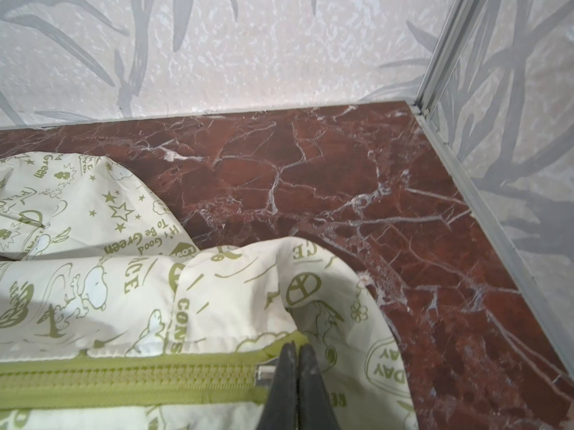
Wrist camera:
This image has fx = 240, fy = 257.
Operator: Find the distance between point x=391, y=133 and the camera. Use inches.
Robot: about 16.5 in
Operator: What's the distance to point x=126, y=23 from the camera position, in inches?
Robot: about 15.2 in
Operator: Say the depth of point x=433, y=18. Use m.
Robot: about 0.405 m
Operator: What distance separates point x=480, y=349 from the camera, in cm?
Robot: about 23.6 cm
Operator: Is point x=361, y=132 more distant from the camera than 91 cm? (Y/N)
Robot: N
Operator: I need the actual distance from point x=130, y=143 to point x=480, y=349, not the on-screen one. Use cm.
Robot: about 55.5 cm
